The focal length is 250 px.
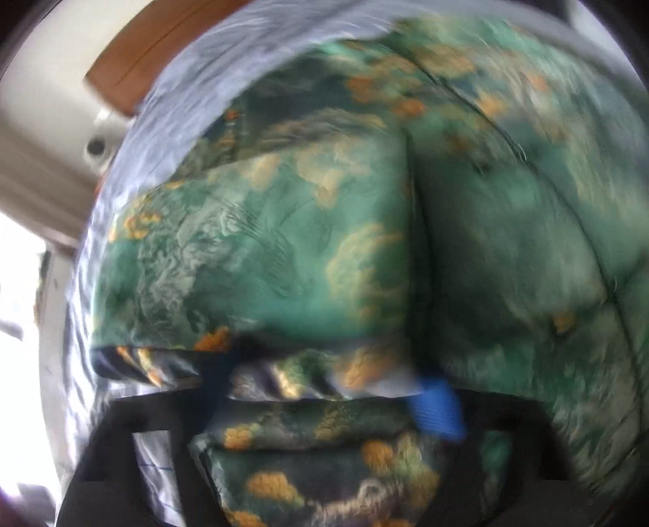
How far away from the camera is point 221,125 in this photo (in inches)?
8.94

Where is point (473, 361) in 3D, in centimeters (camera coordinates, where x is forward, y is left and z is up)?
(8.2, -5.9, -3.6)

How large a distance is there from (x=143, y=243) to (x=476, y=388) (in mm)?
220

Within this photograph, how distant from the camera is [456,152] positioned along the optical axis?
0.417 ft

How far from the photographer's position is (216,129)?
231 millimetres

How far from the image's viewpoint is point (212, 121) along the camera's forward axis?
0.309 metres

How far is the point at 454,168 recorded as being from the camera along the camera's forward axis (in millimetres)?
123

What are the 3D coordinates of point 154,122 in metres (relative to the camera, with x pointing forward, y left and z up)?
(0.538, 0.530, 0.460)

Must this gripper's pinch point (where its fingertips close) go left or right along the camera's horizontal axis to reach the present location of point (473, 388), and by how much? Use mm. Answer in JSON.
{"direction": "right", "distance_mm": 58}

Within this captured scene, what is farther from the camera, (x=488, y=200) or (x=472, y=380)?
(x=488, y=200)

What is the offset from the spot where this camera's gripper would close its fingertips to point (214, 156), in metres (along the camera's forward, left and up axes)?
(0.077, 0.107, 0.145)

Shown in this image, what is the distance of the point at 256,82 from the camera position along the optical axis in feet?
0.766

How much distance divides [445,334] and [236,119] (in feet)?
0.865

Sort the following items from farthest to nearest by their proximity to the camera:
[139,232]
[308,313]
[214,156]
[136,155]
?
[136,155], [214,156], [139,232], [308,313]

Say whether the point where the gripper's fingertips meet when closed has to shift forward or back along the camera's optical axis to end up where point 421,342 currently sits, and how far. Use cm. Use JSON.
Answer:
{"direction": "back", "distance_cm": 3.7}

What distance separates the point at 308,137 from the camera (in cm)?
17.4

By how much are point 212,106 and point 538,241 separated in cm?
49.1

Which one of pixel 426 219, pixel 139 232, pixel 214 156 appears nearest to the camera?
pixel 426 219

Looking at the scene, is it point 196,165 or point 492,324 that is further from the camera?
point 196,165

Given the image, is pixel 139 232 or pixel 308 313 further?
pixel 139 232

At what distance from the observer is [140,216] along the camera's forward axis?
16.8 centimetres

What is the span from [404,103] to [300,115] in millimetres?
95

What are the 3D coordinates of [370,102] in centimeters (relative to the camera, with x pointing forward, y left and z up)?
(17.7, -3.9, 14.3)

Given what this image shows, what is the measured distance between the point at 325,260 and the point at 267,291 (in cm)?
2.8

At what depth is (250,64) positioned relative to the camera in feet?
1.252

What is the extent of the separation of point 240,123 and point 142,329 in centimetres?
20.7

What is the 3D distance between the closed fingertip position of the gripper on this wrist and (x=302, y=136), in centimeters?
14.9
